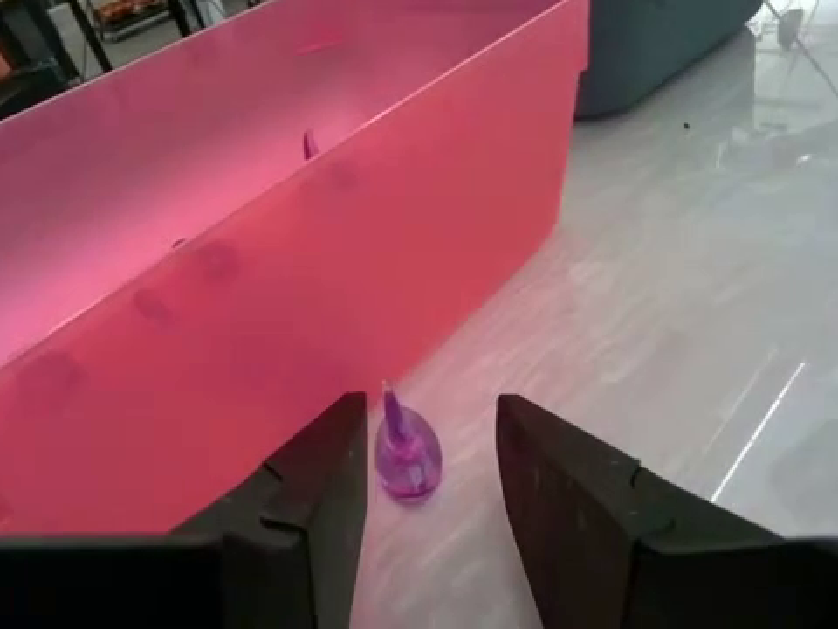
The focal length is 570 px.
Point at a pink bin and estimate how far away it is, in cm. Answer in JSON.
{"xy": [220, 262], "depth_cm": 8.5}
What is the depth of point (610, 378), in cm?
12.9
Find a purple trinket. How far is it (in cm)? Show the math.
Location: (405, 458)
Endpoints: (409, 407), (409, 504)
Size in the image = 504 - 407 = 97 px
Real size ≈ 2.2 cm
Distance = focal length × real size / size in the image = 570 × 2.2 / 97 = 12.9 cm
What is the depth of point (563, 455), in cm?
7.9
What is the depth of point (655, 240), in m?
0.162
